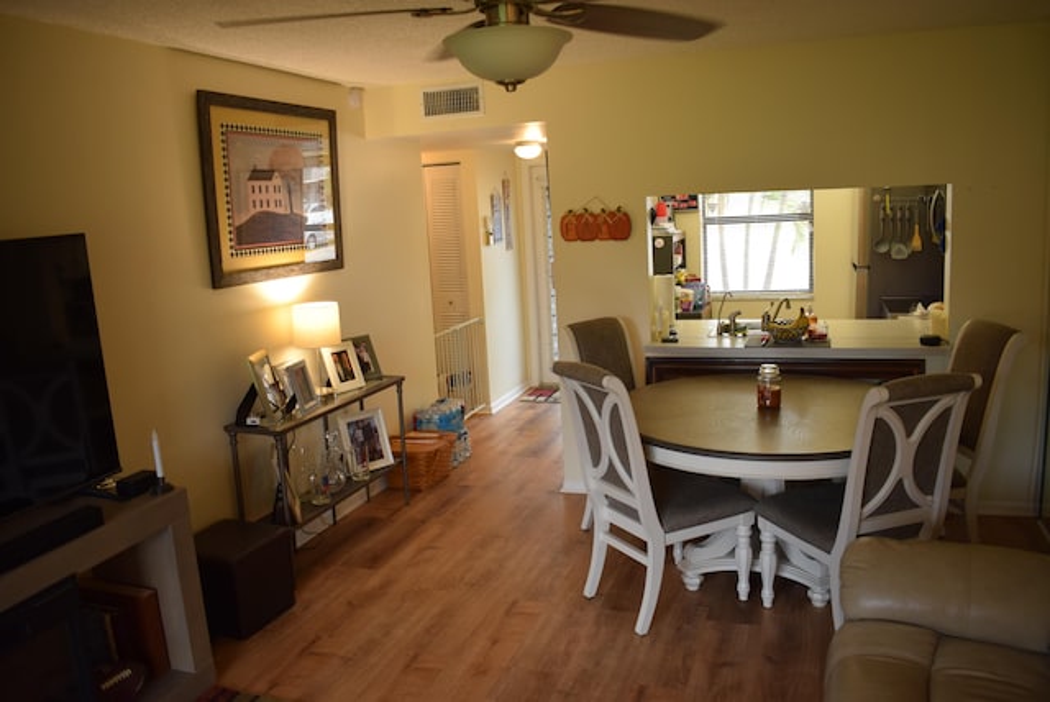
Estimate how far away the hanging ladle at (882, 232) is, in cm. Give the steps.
Edges: (883, 206), (874, 252)
Physical size ≈ 26.8 cm
Size in the image = √((883 - 874)² + (252 - 206)²) = 47 px
Focal length ≈ 850 px
Distance = focal length · physical size / size in the image = 850 · 26.8 / 47 = 484.7 cm
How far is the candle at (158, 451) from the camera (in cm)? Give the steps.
Edges: (153, 429), (160, 479)
Physical size ≈ 16.4 cm
Size in the image = √((160 - 153)² + (479 - 429)²) = 50 px
Distance = focal length · physical size / size in the image = 850 · 16.4 / 50 = 278.8 cm
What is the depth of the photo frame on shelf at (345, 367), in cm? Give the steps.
Edges: (336, 343), (349, 391)
Physical size ≈ 24.3 cm
Size in the image = √((349 - 336)² + (391 - 343)²) = 50 px
Distance = focal length · physical size / size in the image = 850 · 24.3 / 50 = 413.1 cm
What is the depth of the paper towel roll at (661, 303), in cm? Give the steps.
Edges: (661, 275), (662, 340)
Physical size ≈ 36.3 cm
Size in the image = √((662 - 661)² + (340 - 275)²) = 65 px
Distance = focal length · physical size / size in the image = 850 · 36.3 / 65 = 474.7 cm
